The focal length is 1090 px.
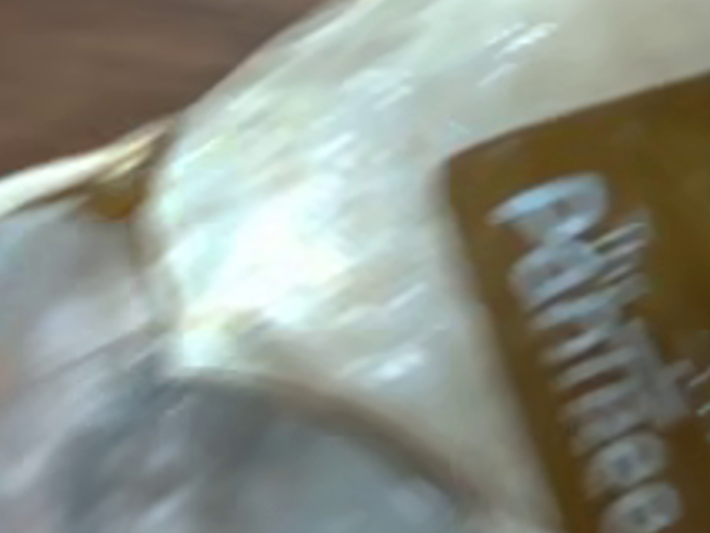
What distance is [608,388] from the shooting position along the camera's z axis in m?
0.15

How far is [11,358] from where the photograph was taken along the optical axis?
7.46 inches

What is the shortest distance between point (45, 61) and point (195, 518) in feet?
0.32

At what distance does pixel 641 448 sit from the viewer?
0.15m

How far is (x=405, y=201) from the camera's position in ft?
0.52

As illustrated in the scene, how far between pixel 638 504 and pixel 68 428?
9.4 centimetres

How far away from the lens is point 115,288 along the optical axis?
0.18 metres

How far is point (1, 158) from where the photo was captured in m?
0.22

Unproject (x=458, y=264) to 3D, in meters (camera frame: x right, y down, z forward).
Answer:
(0.015, 0.000, 0.157)

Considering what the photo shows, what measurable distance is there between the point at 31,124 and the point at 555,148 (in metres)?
0.11

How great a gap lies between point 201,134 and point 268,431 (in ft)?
0.15

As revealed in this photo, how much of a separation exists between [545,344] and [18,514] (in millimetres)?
99

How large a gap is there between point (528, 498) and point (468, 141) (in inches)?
2.06

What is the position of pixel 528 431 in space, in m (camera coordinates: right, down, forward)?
(0.025, 0.024, 0.154)

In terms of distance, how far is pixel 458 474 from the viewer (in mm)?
155

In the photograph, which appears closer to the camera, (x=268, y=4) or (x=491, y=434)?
(x=491, y=434)

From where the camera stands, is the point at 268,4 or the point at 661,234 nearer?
the point at 661,234

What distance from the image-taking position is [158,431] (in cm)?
17.4

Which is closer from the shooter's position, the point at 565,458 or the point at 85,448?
the point at 565,458

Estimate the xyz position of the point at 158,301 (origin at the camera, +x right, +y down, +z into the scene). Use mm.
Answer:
(-30, 6, 172)

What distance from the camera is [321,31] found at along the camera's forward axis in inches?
6.65
